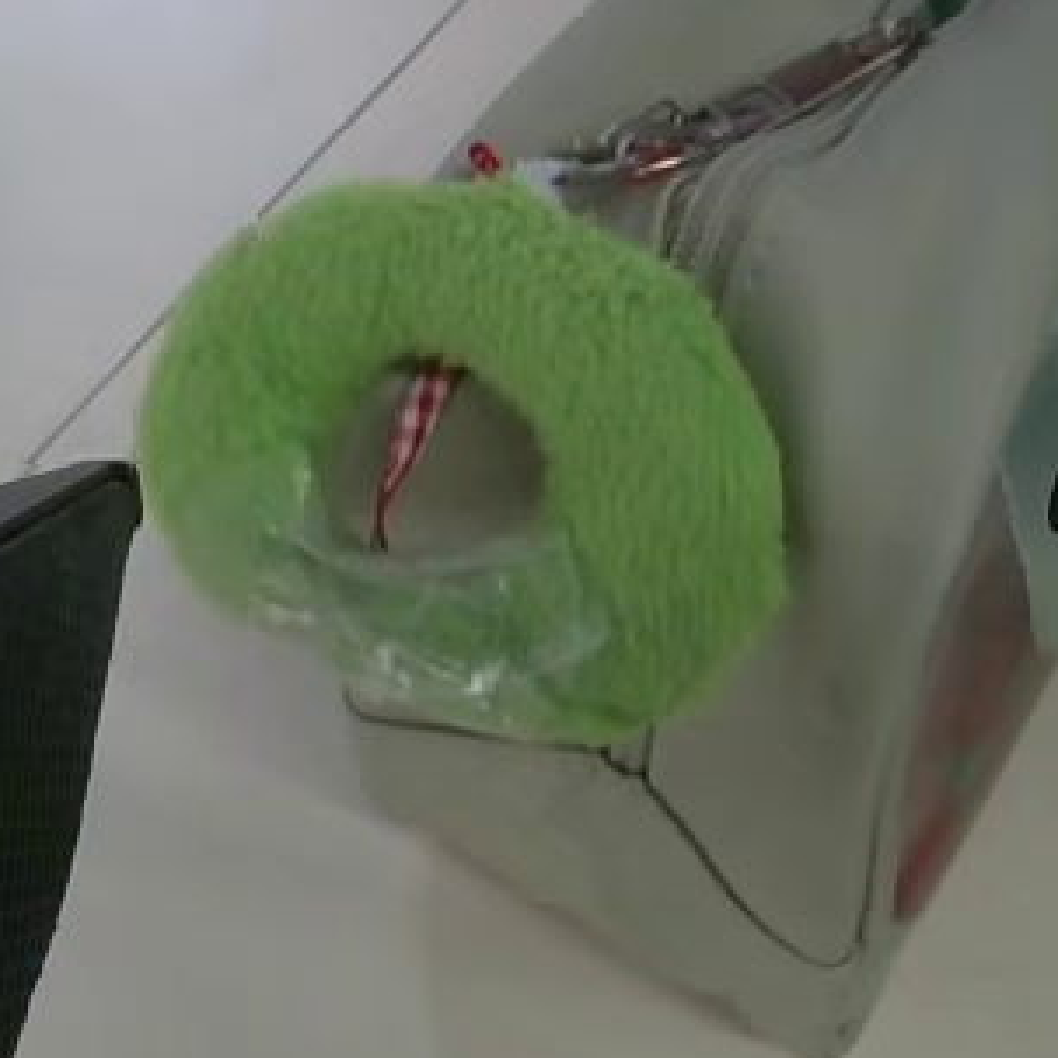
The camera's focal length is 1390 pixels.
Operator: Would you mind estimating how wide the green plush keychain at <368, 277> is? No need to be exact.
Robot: Maybe 7 cm.
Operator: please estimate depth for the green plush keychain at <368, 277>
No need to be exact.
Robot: Somewhere near 14 cm.
